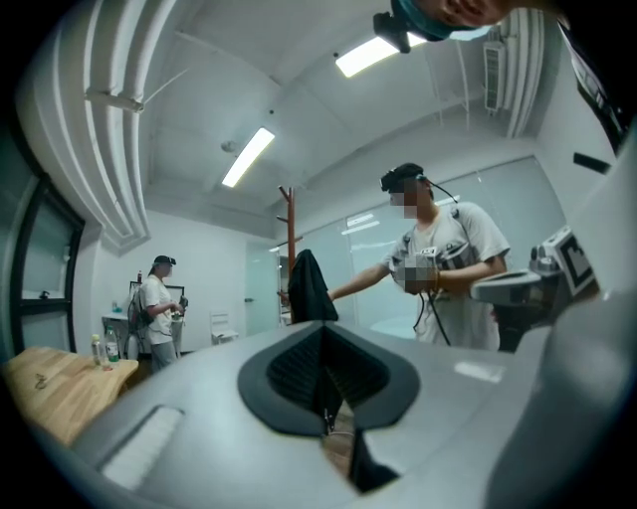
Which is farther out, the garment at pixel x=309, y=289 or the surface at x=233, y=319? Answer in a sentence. The surface at x=233, y=319 is further away.
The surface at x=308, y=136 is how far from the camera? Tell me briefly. Approximately 2.10m.
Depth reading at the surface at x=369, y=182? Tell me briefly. 2.47m, roughly.
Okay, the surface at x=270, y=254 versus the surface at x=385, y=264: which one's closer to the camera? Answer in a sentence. The surface at x=385, y=264 is closest.
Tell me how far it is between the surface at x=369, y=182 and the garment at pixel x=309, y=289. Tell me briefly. About 2.54m.
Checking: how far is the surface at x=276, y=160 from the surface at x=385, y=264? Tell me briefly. Roughly 2.74m in a straight line.
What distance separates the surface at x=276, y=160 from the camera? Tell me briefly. 2.50m, roughly.
